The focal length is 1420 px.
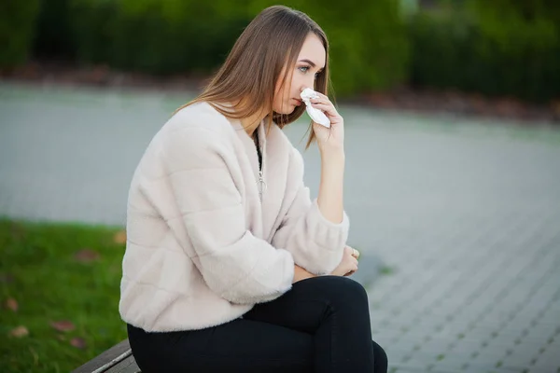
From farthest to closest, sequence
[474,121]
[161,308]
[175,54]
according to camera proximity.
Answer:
[175,54] → [474,121] → [161,308]

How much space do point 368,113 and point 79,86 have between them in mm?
5190

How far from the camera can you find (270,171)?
4955mm

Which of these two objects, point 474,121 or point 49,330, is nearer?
point 49,330

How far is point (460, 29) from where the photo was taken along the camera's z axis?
80.9 feet

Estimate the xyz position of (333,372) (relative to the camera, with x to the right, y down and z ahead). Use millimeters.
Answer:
(162, 562, 4299)

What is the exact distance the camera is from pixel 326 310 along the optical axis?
4.43 meters

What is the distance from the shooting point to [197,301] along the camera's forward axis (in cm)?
441

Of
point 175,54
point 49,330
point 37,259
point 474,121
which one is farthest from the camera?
point 175,54

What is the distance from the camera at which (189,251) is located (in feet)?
14.3

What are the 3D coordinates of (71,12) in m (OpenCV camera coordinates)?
(-3.98, -3.32, 27.19)

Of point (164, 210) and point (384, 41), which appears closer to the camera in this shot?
point (164, 210)

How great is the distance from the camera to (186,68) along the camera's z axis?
2574 cm

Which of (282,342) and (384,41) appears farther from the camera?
(384,41)

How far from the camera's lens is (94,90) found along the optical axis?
76.6 feet

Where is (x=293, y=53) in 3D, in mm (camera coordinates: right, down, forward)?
(44, -434, 4645)

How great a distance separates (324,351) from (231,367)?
11.4 inches

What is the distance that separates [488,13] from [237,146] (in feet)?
67.1

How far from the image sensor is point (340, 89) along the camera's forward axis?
2307cm

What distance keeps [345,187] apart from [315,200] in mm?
9001

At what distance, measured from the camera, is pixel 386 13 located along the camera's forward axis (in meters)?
23.7

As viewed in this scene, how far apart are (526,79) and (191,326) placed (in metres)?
20.0

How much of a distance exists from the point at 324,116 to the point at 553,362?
98.3 inches
